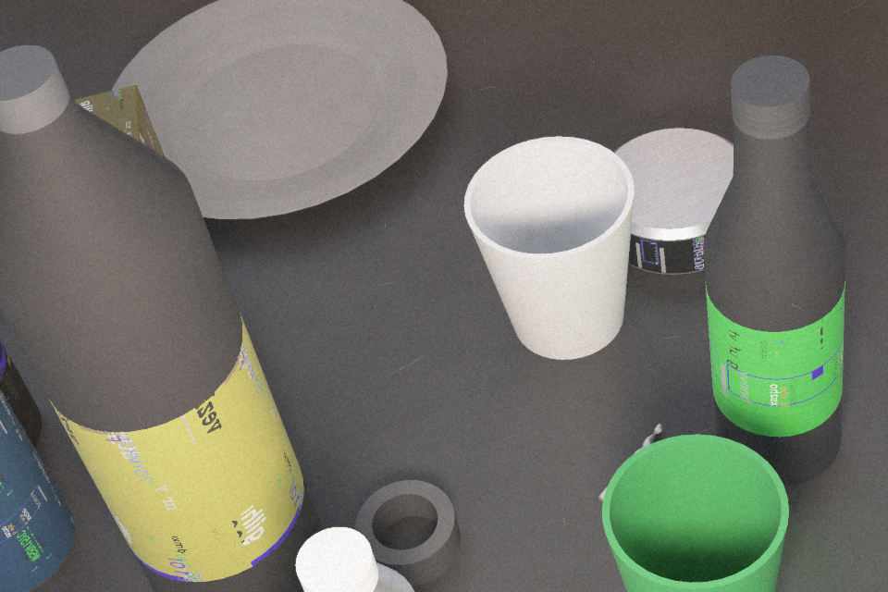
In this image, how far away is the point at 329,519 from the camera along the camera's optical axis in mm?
827

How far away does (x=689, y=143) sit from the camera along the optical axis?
911mm

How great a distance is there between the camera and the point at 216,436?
27.64 inches

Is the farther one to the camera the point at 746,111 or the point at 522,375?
the point at 522,375

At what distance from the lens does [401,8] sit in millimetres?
1058

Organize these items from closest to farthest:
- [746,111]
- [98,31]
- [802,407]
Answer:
[746,111]
[802,407]
[98,31]

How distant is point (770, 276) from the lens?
69.1cm

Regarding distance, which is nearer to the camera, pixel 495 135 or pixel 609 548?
pixel 609 548

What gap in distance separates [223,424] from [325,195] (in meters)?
0.278

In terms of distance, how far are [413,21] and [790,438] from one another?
0.409 m

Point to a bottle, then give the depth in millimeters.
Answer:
(142, 344), 647 millimeters

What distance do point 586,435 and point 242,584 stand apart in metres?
0.188

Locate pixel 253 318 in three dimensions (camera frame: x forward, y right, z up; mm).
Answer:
(925, -106, -13)

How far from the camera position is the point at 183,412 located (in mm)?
681

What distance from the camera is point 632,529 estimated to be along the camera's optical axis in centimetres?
71.2

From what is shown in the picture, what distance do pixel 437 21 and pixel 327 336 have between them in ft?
0.868

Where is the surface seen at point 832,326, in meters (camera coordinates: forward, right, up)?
(0.724, 0.169, -0.013)

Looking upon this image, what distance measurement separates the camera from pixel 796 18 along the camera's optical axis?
3.340 feet
